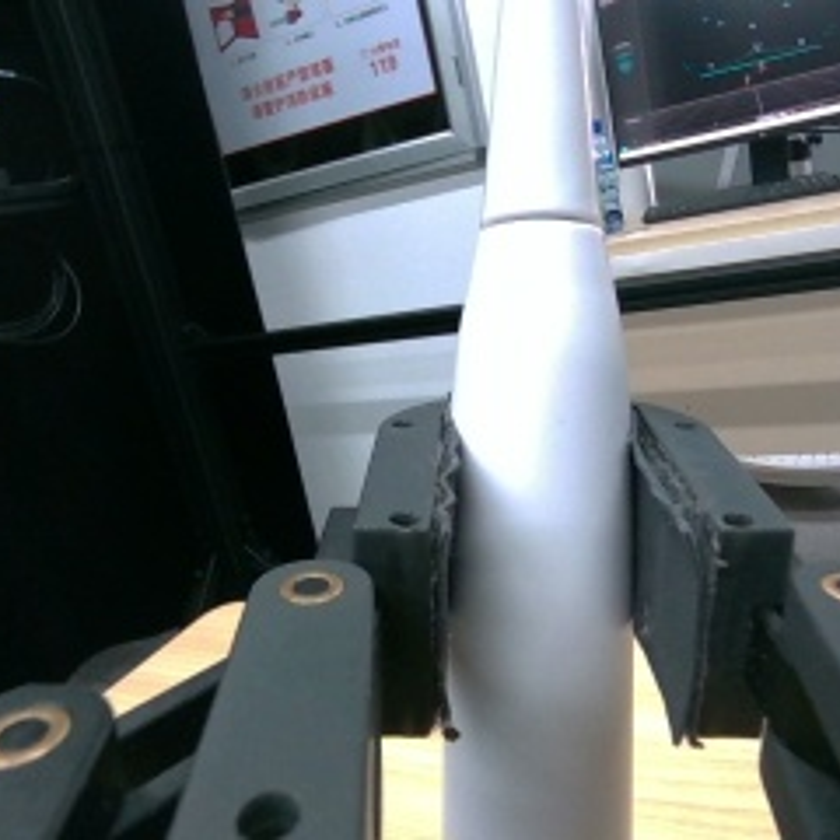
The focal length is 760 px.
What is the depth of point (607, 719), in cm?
9.8
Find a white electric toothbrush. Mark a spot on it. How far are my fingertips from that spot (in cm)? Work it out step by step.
Where the fingertips would meet: pixel (531, 464), depth ≈ 11.2 cm
White electric toothbrush: pixel (533, 456), depth ≈ 9.5 cm
Forward = object depth − fingertip depth = 9.5 − 11.2 = -1.7 cm
Right of the fingertips ≈ -0.1 cm
Down from the fingertips ≈ -0.2 cm
Distance = √(forward² + right² + down²) = √((-1.7)² + (-0.1)² + (-0.2)²) = 1.7 cm
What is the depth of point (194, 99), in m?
1.256
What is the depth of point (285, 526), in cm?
144.3
